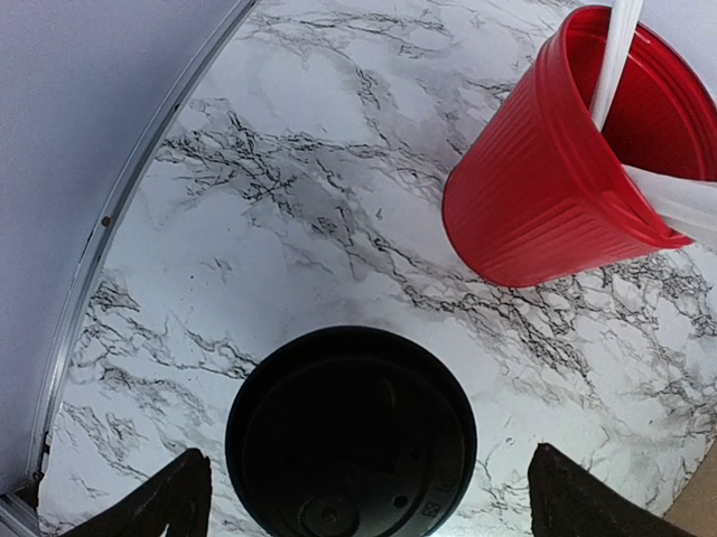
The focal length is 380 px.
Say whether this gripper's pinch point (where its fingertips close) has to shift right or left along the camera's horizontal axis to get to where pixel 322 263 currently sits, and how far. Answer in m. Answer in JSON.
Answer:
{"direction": "left", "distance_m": 0.028}

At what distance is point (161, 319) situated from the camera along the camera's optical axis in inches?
8.86

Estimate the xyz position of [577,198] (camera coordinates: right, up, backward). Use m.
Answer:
(0.079, 0.029, -0.125)

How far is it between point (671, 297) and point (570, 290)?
0.123 m

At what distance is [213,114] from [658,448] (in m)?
0.461

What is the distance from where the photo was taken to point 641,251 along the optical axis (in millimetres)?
131

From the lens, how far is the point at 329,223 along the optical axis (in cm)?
24.5

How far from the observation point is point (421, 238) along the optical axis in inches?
9.81

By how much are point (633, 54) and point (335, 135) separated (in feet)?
0.649

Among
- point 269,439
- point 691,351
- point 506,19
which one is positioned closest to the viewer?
point 269,439

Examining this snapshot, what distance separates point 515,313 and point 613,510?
0.660ft

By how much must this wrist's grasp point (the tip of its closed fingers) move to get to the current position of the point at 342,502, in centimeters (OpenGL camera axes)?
(-0.8, -2.0, -1.5)

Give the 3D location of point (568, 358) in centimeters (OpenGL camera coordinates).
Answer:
(14.9, -6.0, -24.5)

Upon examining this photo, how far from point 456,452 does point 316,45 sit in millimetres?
300

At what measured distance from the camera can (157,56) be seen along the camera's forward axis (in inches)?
9.59

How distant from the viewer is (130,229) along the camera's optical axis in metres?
0.232

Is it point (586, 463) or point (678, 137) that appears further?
point (586, 463)

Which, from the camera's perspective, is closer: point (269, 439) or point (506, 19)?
point (269, 439)

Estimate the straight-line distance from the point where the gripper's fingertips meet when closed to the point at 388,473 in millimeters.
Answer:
22

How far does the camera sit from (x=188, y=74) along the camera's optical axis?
269 mm

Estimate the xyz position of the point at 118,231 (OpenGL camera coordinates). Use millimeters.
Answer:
(-178, 32, -232)

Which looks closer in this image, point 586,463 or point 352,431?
point 352,431

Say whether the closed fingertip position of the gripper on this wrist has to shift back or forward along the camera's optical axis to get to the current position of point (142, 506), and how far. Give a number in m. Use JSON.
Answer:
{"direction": "back", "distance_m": 0.032}

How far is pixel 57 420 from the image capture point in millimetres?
205

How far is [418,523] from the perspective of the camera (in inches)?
4.39

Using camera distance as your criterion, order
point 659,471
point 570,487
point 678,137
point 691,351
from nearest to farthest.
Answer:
1. point 570,487
2. point 678,137
3. point 659,471
4. point 691,351

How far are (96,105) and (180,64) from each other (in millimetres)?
99
